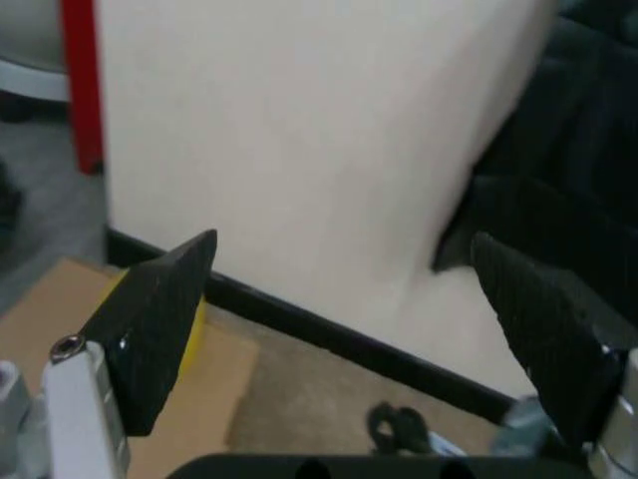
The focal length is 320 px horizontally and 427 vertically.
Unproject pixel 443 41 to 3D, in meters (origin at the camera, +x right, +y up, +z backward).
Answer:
(0.140, 0.168, -0.356)

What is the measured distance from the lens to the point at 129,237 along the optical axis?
52.8cm

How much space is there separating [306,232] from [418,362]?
26.1 cm

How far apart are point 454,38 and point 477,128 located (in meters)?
0.085

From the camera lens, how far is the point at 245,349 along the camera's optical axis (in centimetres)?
45.6

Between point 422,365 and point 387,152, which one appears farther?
point 422,365

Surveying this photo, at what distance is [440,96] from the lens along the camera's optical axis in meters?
0.379

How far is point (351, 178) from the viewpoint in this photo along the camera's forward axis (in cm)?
43.5

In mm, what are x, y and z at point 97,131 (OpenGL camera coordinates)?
(-426, 162, -615)

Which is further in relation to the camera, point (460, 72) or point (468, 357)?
point (468, 357)

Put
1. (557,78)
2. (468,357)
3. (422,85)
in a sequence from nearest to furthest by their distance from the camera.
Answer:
1. (557,78)
2. (422,85)
3. (468,357)

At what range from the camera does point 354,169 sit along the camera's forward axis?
1.408 ft

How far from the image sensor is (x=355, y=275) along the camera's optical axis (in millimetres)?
498

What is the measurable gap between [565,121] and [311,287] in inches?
14.15

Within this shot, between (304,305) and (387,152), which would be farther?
(304,305)

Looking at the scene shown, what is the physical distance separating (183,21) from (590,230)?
0.522 metres

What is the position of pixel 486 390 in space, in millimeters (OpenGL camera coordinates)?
(295, -192, -557)

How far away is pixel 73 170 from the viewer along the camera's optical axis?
66.8 cm

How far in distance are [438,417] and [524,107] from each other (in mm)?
404

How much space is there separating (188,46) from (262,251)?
0.764 ft

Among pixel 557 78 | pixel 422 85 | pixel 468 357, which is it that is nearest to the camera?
pixel 557 78

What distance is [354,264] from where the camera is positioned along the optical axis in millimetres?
490

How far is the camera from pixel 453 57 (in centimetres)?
36.0
